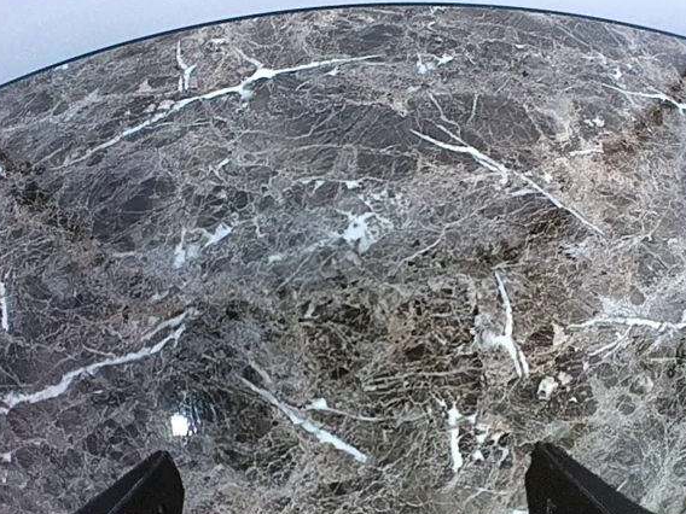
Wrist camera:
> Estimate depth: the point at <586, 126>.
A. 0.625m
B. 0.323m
B. 0.323m
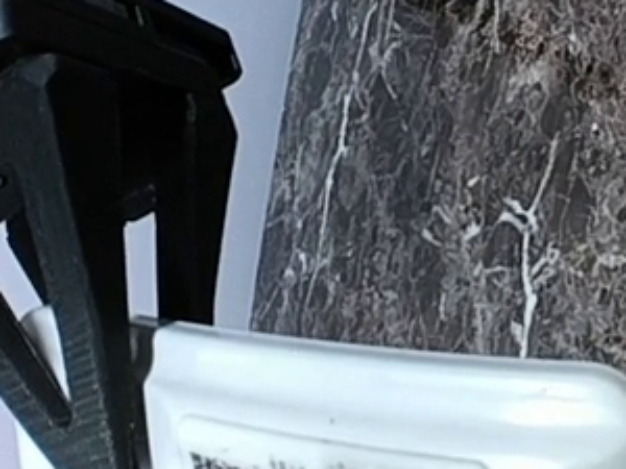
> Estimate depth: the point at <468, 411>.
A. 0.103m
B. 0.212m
A. 0.103m
